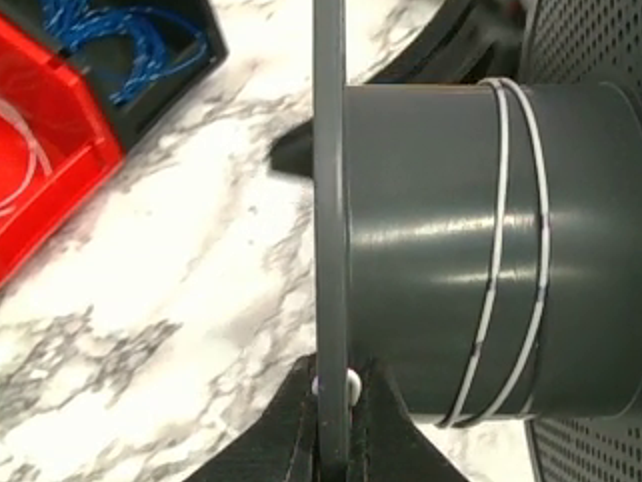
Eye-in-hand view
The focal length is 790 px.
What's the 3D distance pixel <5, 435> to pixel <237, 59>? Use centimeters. 32.5 cm.
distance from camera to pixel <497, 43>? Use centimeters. 31.5 cm.
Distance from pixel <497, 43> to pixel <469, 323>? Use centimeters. 19.4 cm.
